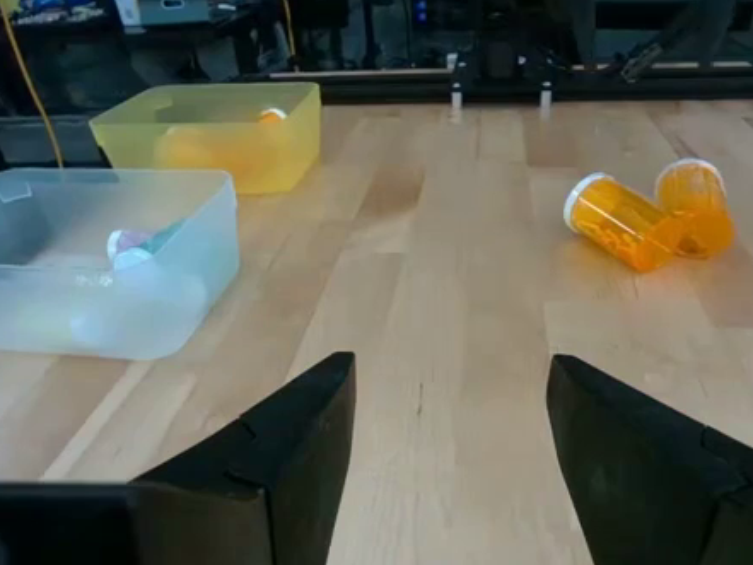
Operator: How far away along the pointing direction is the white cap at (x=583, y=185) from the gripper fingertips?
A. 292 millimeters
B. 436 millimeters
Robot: A
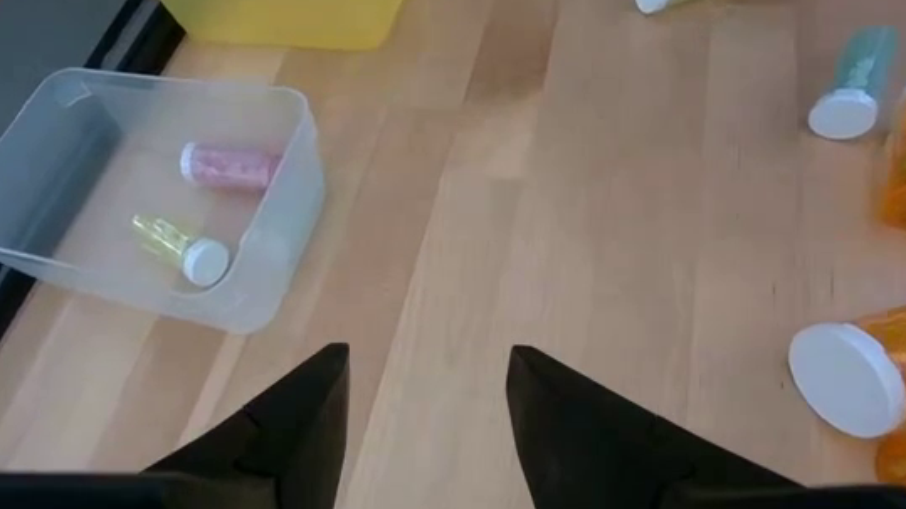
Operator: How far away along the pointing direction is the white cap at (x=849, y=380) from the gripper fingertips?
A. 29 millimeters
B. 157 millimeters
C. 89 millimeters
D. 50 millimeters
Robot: C
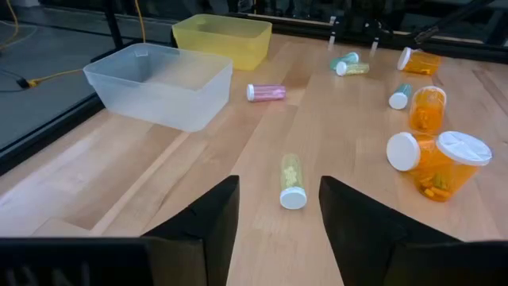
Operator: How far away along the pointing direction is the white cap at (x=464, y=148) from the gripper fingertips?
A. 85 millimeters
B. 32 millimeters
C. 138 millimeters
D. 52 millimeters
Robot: C
